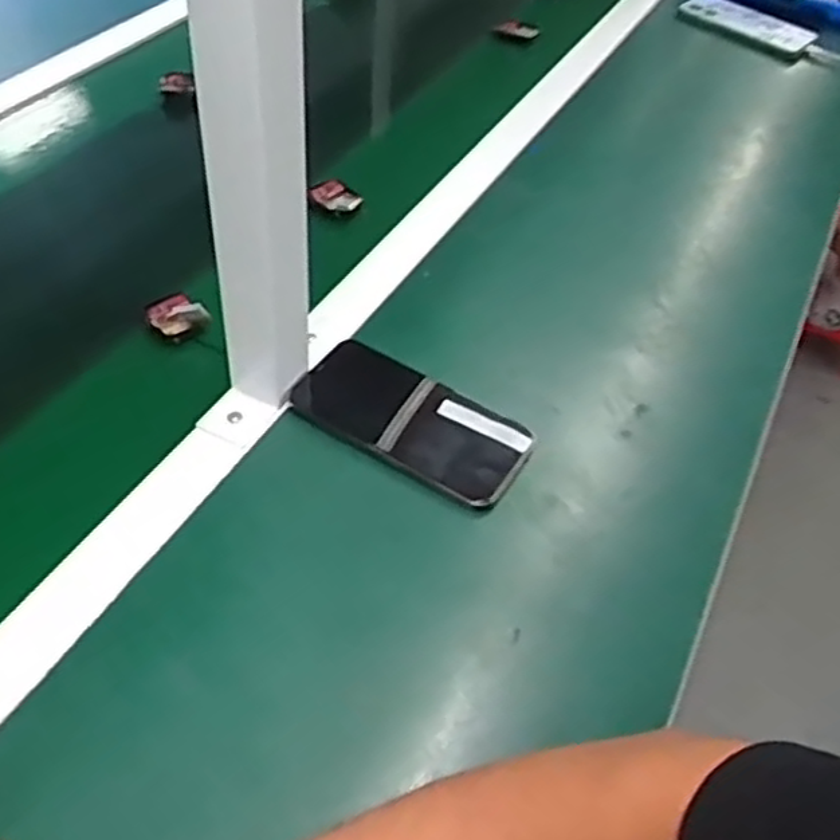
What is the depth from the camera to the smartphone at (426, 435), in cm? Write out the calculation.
Opposite edges: (310, 371), (515, 478)
Real size parallel to the image plane ≈ 15.8 cm
Size in pixels = √((515 - 310)² + (478 - 371)²) = 231 px
Focal length ≈ 860 px
Distance from the camera = focal length × real size / size in pixels = 860 × 15.8 / 231 = 58.8 cm
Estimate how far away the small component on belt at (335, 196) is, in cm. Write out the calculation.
Opposite edges: (310, 188), (359, 209)
Real size parallel to the image plane ≈ 4.7 cm
Size in pixels = √((359 - 310)² + (209 - 188)²) = 53 px
Distance from the camera = focal length × real size / size in pixels = 860 × 4.7 / 53 = 76.3 cm
